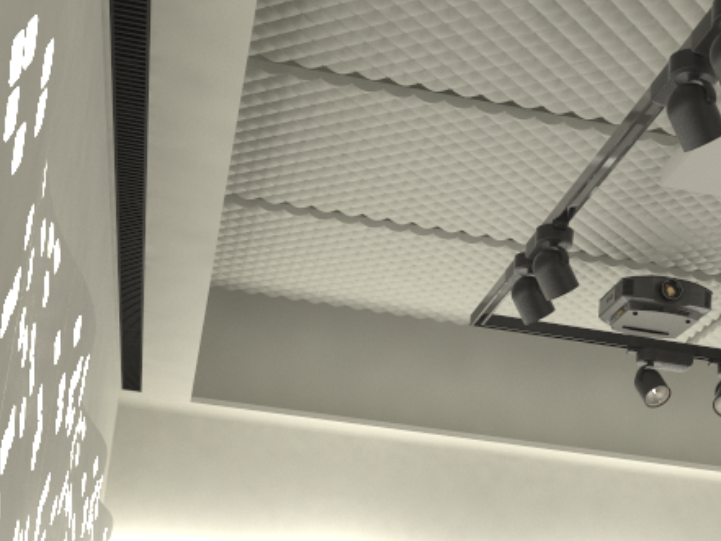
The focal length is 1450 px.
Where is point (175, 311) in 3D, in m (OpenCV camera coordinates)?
(-0.57, 0.13, 4.61)

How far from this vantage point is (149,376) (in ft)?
17.8

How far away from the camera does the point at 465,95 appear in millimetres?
4000

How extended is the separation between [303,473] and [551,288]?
8.45ft

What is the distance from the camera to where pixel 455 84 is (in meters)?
3.95

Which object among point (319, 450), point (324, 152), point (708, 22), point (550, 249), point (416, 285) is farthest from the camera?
point (319, 450)

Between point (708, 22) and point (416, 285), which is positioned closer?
point (708, 22)

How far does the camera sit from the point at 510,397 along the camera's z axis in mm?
6208

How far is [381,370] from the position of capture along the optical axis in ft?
20.2

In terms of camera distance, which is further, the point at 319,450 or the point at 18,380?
the point at 319,450

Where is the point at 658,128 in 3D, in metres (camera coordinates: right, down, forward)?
(0.92, -0.44, 4.46)

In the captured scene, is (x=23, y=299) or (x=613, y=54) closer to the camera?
(x=23, y=299)

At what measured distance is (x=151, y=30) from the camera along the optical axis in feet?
9.37

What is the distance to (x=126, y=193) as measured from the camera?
3.69 meters

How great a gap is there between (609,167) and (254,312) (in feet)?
10.0

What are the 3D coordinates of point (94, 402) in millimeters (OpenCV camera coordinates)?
(-767, 386, 4282)

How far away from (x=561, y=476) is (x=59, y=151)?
13.4 ft

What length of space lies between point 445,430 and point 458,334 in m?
0.55

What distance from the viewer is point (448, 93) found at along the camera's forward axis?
442 centimetres

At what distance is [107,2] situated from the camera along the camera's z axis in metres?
2.77

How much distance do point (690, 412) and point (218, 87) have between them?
3.83 m

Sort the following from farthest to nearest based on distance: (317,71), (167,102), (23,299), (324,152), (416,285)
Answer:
(416,285)
(324,152)
(317,71)
(167,102)
(23,299)

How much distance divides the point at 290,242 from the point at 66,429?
2.92 meters
